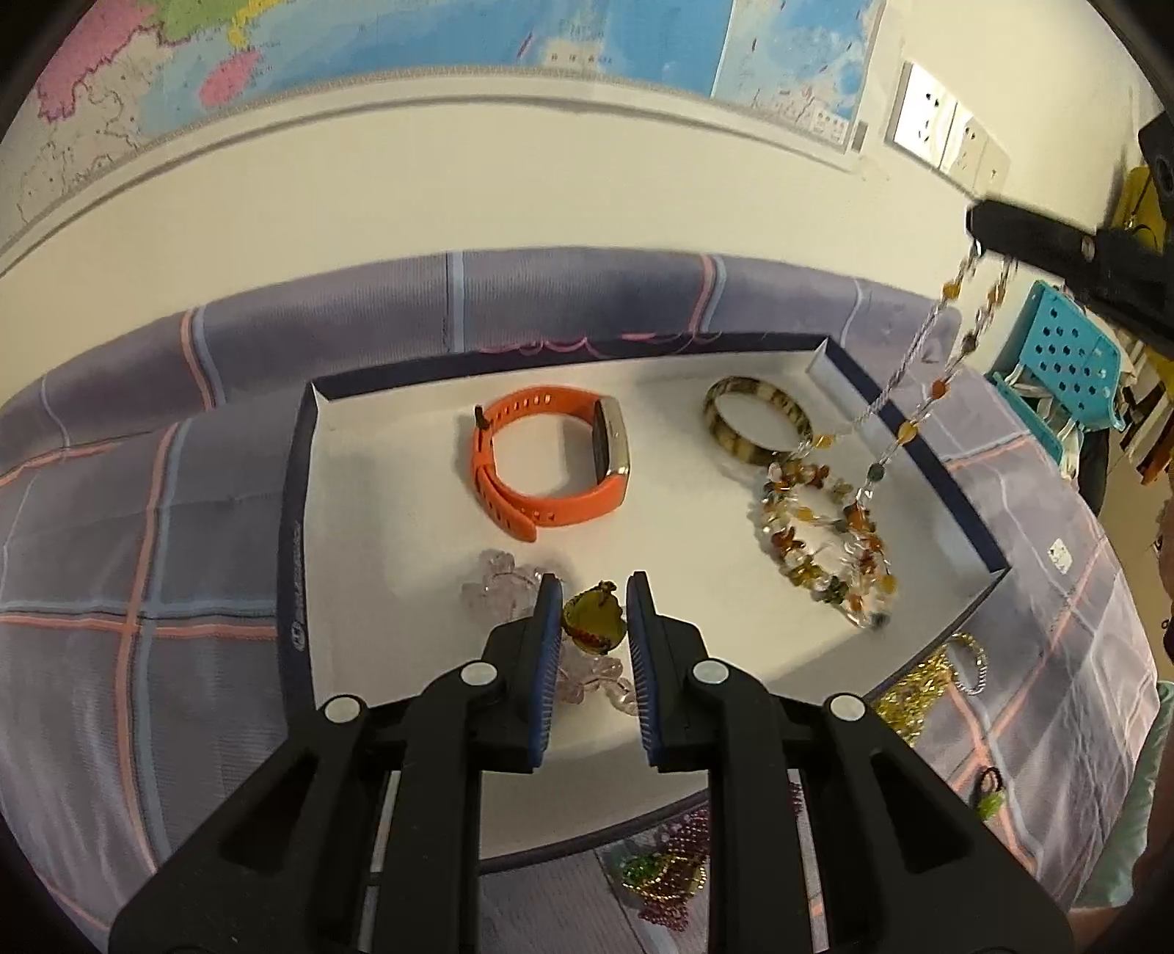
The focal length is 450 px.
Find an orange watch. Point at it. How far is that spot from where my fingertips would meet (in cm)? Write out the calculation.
Where the fingertips would meet: at (589, 591), depth ≈ 13.1 cm
Orange watch: at (519, 514), depth ≈ 15.7 cm
Forward = object depth - fingertip depth = 15.7 - 13.1 = 2.6 cm
Right of the fingertips ≈ -2.5 cm
Down from the fingertips ≈ -2.0 cm
Total distance = √(forward² + right² + down²) = √(2.6² + (-2.5)² + (-2.0)²) = 4.1 cm
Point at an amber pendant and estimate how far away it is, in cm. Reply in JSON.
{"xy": [593, 617], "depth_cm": 12.7}
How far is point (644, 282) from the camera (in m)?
0.267
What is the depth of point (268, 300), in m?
0.195
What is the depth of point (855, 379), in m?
0.242
